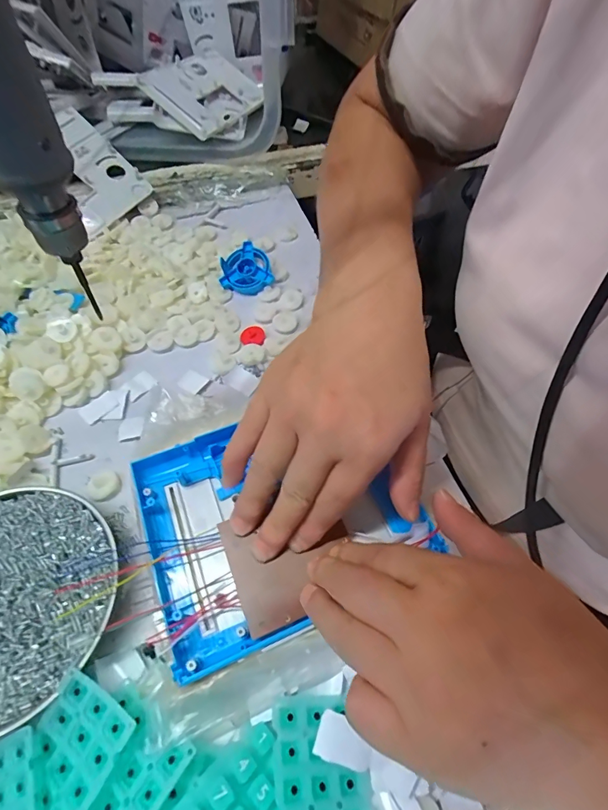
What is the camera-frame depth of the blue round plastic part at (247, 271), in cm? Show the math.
Edges: (219, 279), (275, 279)
Actual size across the view ≈ 5.7 cm
Apparent size = 275 − 219 = 56 px
Focal length ≈ 400 px
Distance from the camera = focal length × actual size / apparent size = 400 × 5.7 / 56 = 40.7 cm
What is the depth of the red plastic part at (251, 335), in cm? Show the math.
Edges: (239, 336), (266, 336)
Actual size across the view ≈ 2.5 cm
Apparent size = 266 − 239 = 27 px
Distance from the camera = focal length × actual size / apparent size = 400 × 2.5 / 27 = 37.0 cm
